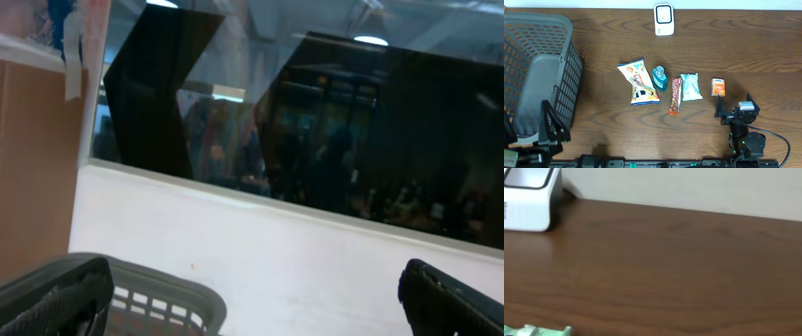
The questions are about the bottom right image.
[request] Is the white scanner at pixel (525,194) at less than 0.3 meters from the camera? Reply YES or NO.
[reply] NO.
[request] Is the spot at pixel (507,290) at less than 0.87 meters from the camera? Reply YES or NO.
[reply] YES.
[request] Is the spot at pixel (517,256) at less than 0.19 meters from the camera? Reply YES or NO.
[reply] NO.
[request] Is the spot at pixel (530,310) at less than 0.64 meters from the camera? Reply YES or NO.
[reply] YES.
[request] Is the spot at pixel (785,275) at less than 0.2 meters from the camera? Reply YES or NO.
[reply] NO.
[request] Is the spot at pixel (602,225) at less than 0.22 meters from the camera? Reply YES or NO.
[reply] NO.
